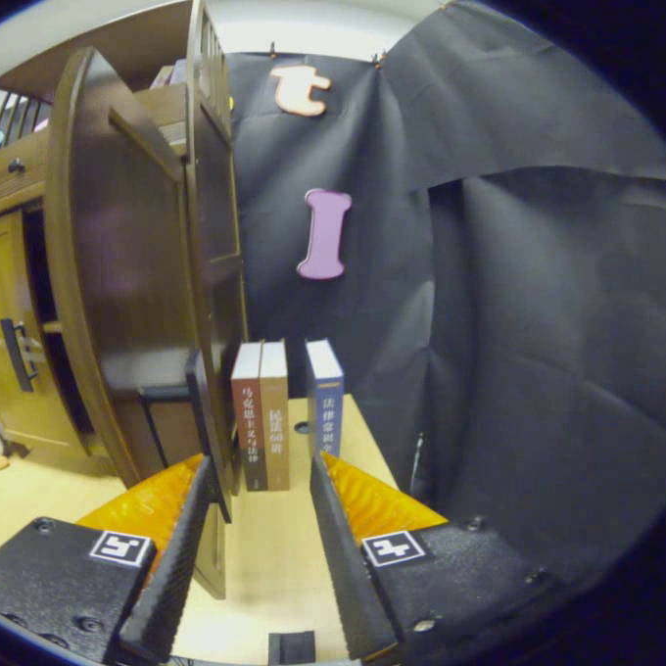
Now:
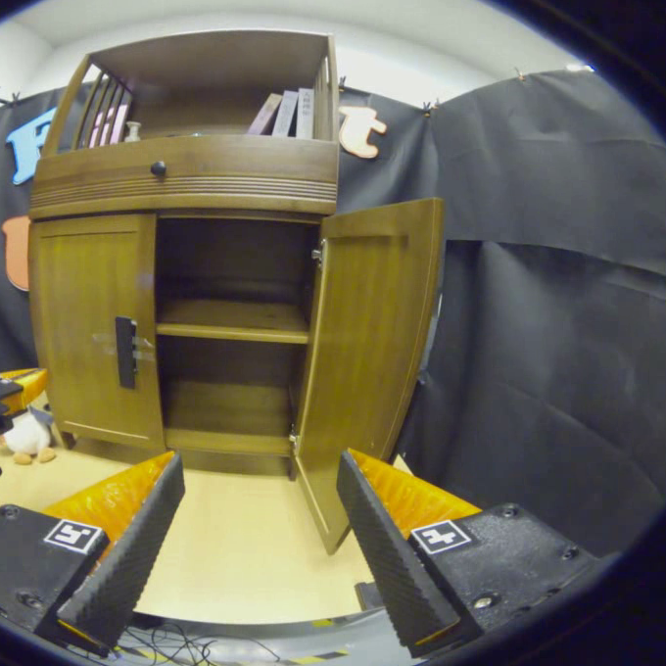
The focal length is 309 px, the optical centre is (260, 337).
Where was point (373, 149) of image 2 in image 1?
[318, 105]
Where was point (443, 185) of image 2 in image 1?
[408, 132]
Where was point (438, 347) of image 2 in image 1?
[436, 319]
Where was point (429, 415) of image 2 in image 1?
[436, 402]
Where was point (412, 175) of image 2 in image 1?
[374, 127]
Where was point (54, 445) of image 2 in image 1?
[8, 454]
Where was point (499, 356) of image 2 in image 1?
[506, 321]
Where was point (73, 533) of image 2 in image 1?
on the gripper
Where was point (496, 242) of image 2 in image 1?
[477, 176]
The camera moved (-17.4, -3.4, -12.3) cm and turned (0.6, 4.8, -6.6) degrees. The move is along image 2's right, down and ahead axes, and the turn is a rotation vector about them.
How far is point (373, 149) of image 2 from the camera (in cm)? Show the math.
Same point in image 1: (318, 105)
Lens distortion: too large to triangulate
Depth ~ 75.7 cm
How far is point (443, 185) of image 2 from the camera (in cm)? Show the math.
Same point in image 1: (408, 132)
Lens distortion: too large to triangulate
Depth ~ 81.1 cm
